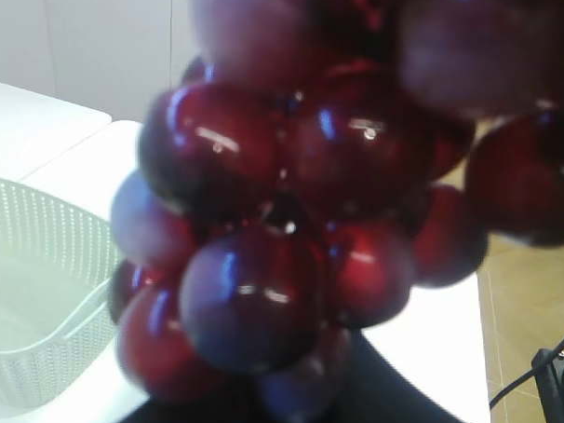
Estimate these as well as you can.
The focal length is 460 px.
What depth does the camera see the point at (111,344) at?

The estimated depth of the point at (111,344) from the camera is 42.4 cm.

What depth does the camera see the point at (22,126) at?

The estimated depth of the point at (22,126) from the camera is 69.6 cm.

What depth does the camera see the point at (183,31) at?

The estimated depth of the point at (183,31) from the camera is 120.9 cm.

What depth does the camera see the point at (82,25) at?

The estimated depth of the point at (82,25) from the camera is 127.2 cm.

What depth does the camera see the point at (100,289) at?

The estimated depth of the point at (100,289) from the camera is 34.7 cm.

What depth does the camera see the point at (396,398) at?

The estimated depth of the point at (396,398) from the camera is 7.2 cm.

